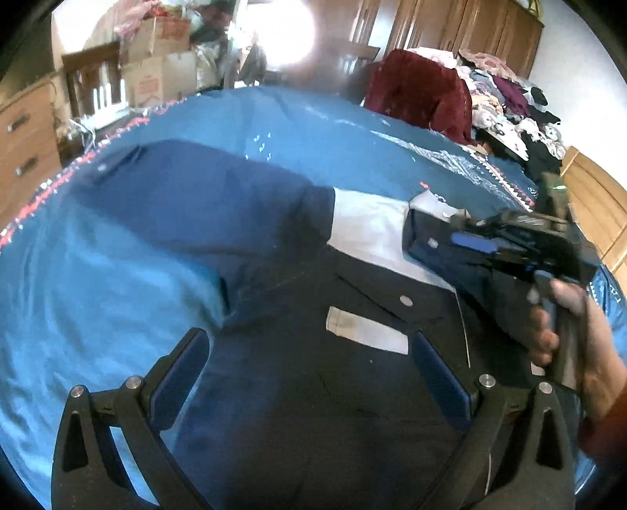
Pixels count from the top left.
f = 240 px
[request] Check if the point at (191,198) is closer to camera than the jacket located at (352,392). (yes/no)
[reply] No.
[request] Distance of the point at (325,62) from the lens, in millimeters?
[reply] 1396
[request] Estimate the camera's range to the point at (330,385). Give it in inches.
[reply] 6.6
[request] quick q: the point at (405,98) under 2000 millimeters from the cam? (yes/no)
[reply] Yes.
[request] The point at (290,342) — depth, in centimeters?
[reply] 18.7
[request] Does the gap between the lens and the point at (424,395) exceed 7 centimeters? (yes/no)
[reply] Yes.
